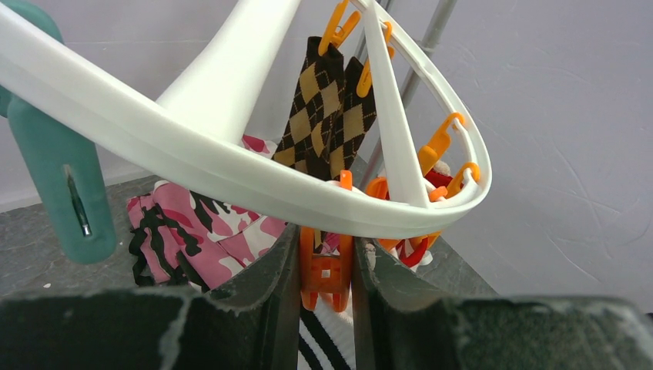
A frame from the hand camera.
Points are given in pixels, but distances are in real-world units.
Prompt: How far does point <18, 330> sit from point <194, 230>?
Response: About 50.7 centimetres.

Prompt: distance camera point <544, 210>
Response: That's 58.7 centimetres.

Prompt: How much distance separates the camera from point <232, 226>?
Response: The depth is 55.1 centimetres.

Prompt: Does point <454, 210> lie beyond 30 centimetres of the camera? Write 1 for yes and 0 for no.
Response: 0

